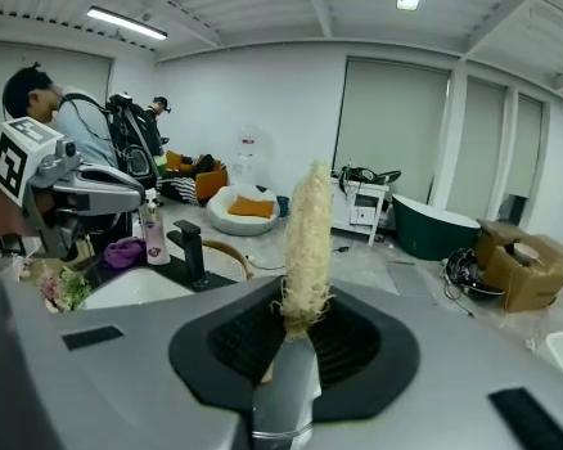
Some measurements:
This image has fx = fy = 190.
the white basin @ (x=138, y=289) further than 3 feet from cam
(Y/N) -> N
Find how much deeper the spot at (x=431, y=153) is than the black tap @ (x=192, y=255) in this image. Use feet. -> About 5.4 feet
At what distance from the camera does the spot at (x=273, y=244) appear (feet)? -> About 7.6 feet
Depth of the spot at (x=269, y=270) from the viewer (feet)? -> About 6.3 feet
distance from camera to the spot at (x=161, y=262) (feet)? -> About 2.1 feet
Between the spot at (x=382, y=261) and the spot at (x=166, y=210), which is nearer the lens? -> The spot at (x=382, y=261)
What's the 3D distance the spot at (x=382, y=261) to the black tap @ (x=192, y=255) (feet)? -> About 6.8 feet
What distance is the spot at (x=238, y=143) from the camera at (feet)? -> About 9.3 feet
